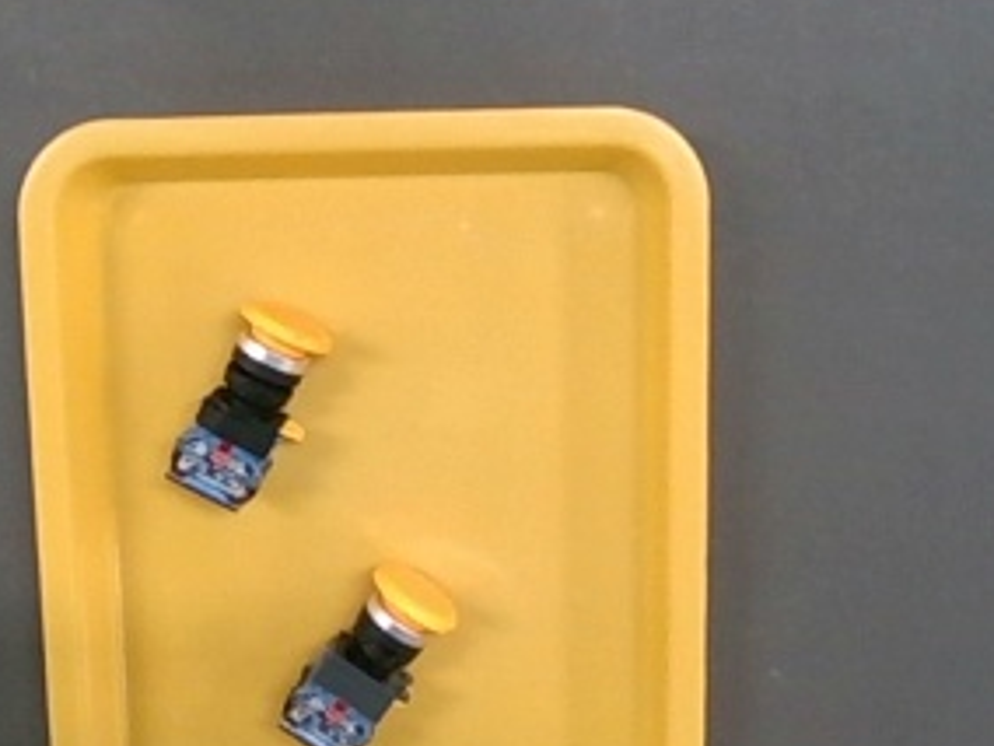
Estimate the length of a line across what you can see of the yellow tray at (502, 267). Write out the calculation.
Real size ≈ 26.3 cm
Edges: (40, 523), (705, 523)
Apparent size = 705 - 40 = 665 px
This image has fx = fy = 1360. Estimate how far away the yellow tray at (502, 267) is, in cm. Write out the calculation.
Distance = focal length * real size / apparent size = 1360 * 26.3 / 665 = 53.8 cm
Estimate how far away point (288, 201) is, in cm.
54.6
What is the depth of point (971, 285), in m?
0.535
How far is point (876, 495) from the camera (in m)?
0.549
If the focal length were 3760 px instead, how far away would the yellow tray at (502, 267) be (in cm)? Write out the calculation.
Distance = focal length * real size / apparent size = 3760 * 26.3 / 665 = 148.7 cm
